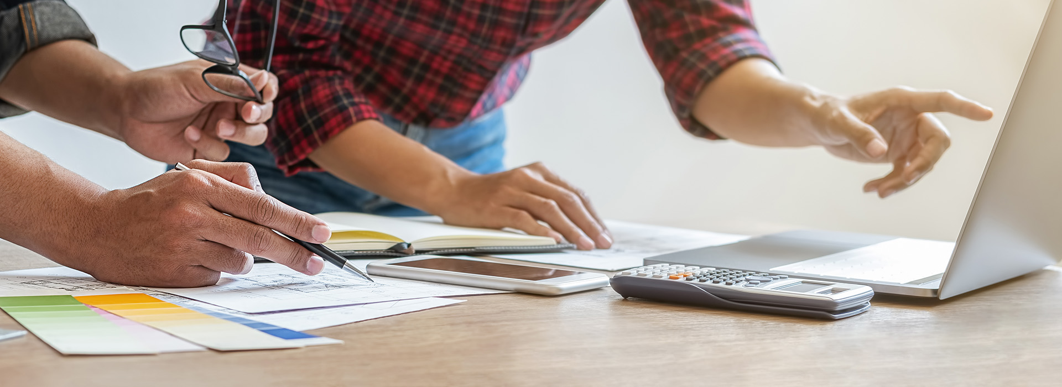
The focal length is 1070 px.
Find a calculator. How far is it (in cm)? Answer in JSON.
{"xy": [743, 291], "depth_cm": 60.0}
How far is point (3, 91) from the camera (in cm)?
96.8
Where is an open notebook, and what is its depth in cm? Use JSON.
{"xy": [423, 238], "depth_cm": 81.1}
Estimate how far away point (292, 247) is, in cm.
63.1
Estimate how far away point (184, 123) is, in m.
0.948
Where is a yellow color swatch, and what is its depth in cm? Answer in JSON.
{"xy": [187, 322], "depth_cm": 53.3}
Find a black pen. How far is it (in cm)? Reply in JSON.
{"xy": [317, 249], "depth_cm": 63.7}
